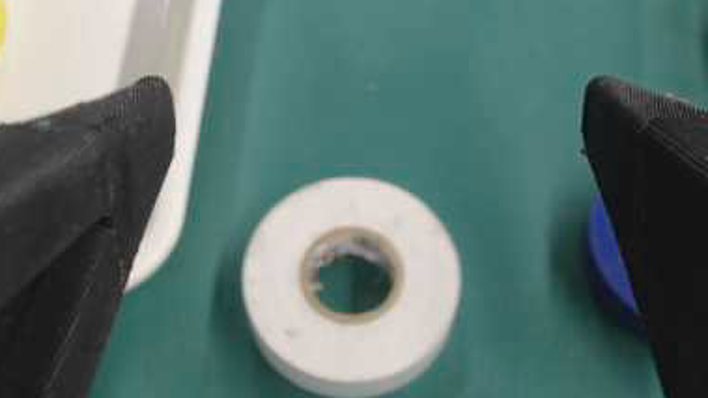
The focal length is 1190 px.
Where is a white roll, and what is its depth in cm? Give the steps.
Location: (335, 354)
Edges: (352, 178), (352, 397)
Apparent size = 397 - 178 = 219 px
Real size: about 7.8 cm
Distance = focal length * real size / apparent size = 1190 * 7.8 / 219 = 42.4 cm
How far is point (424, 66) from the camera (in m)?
0.48
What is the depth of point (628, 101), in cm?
14.6
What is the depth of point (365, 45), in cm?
48.8
